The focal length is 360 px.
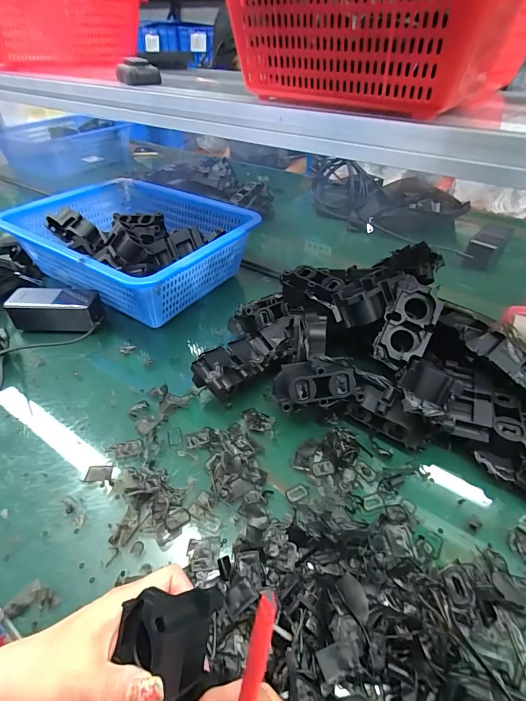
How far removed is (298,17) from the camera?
1.081ft

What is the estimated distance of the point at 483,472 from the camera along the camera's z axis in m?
0.407

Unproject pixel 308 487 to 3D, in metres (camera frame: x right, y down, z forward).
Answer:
(0.048, 0.146, 0.385)

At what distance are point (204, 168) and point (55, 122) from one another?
2.565 feet

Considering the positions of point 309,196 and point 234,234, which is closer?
point 234,234

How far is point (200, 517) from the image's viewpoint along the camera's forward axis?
35.8 cm

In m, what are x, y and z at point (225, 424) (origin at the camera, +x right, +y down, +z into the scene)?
(-0.047, 0.092, 0.444)

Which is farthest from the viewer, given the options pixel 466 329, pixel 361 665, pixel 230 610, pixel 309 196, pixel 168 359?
pixel 309 196

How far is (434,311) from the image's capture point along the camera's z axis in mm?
435

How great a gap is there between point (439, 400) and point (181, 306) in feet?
1.340

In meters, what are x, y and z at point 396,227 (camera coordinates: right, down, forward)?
(0.330, -0.306, 0.880)

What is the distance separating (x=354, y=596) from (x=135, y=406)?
31.7 cm

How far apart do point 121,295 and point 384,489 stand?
0.445 m

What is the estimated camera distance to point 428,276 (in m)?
0.479

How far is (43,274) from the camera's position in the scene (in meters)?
0.702

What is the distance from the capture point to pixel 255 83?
40.9 cm

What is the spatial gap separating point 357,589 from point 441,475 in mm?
581

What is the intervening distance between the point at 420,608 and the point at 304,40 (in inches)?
20.53

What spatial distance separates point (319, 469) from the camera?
15.66 inches

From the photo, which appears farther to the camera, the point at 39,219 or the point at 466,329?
the point at 39,219

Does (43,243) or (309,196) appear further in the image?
(309,196)

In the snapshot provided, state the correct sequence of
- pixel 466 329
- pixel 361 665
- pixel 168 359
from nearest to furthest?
pixel 361 665 → pixel 466 329 → pixel 168 359

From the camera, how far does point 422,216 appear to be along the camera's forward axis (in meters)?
0.847
